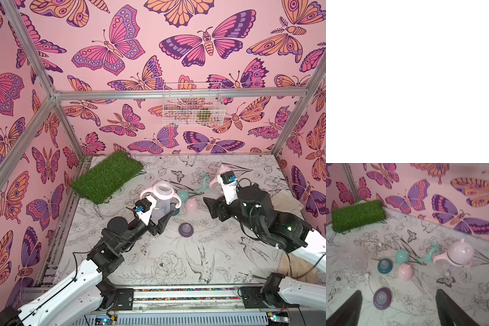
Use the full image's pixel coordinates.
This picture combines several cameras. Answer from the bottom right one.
the pink cap seen at (459, 253) vs the purple nipple collar seen at (382, 299) nearer camera ... the pink cap
required jaw opening for the purple nipple collar seen at (382, 299) ... 7 cm
